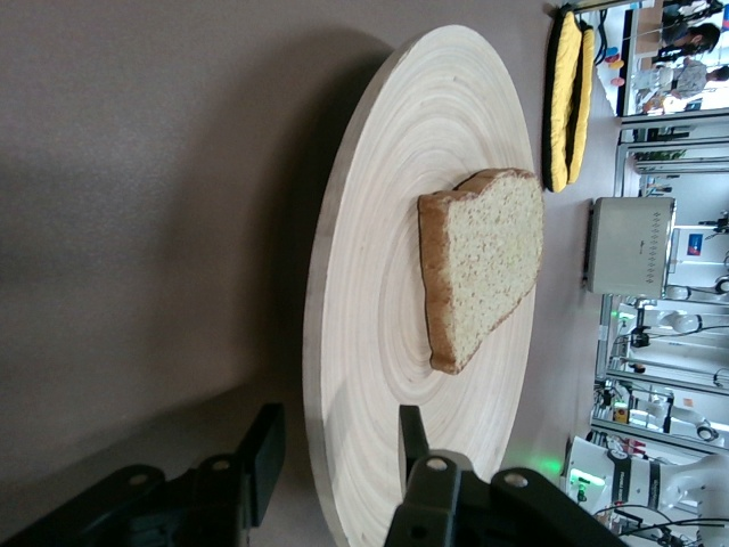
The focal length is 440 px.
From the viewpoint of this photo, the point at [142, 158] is 13.4 centimeters away.
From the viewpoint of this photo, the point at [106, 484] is 10.7 centimeters away.
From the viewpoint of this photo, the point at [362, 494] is 19.4 centimeters away.
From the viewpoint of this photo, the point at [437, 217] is 24.4 centimeters away.
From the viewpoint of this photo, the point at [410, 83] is 19.2 centimeters away.
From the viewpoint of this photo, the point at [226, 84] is 15.8 centimeters away.
